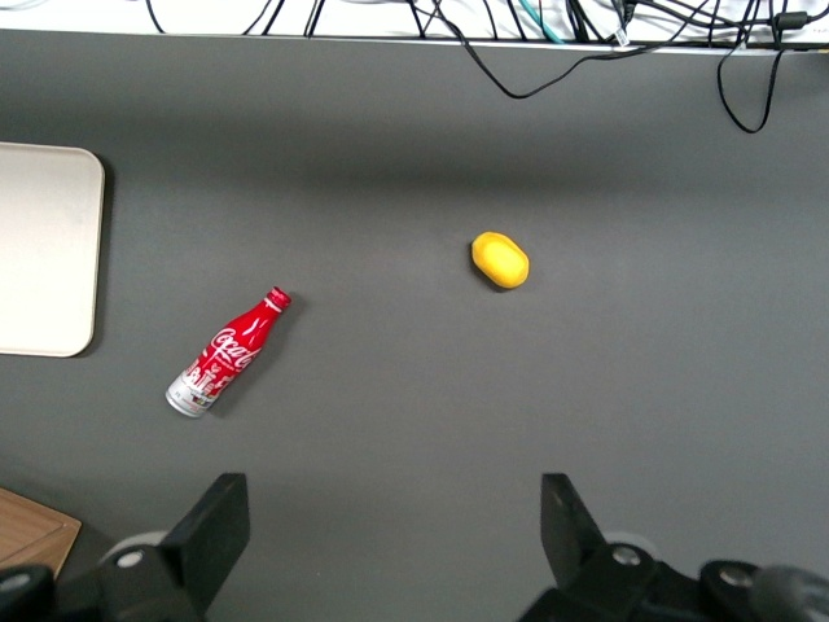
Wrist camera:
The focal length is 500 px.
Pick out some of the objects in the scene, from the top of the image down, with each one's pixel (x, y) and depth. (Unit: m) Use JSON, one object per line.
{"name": "white tray", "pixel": [51, 197], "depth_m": 0.646}
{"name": "yellow lemon", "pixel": [495, 254], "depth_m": 0.626}
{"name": "red Coca-Cola bottle", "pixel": [244, 337], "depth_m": 0.614}
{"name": "brown wooden box", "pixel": [30, 531], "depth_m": 0.589}

